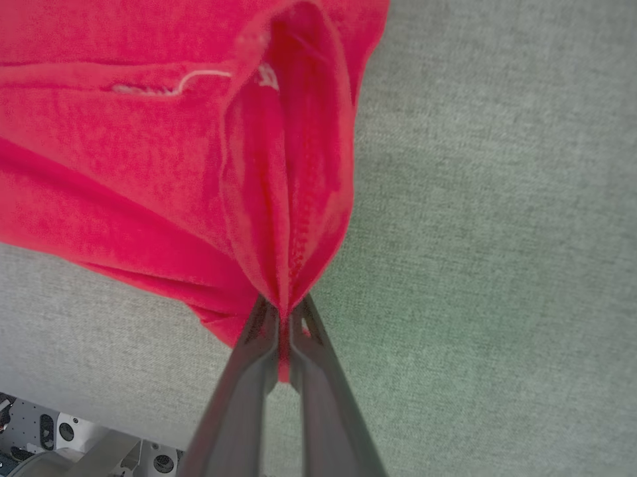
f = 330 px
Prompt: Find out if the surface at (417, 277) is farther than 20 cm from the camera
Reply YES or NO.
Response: NO.

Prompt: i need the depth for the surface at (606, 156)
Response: 10.6 cm.

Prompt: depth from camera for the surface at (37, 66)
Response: 9.9 cm.

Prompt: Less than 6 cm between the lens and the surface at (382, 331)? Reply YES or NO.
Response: NO.

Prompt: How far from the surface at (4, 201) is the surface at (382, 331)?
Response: 14.8 cm.

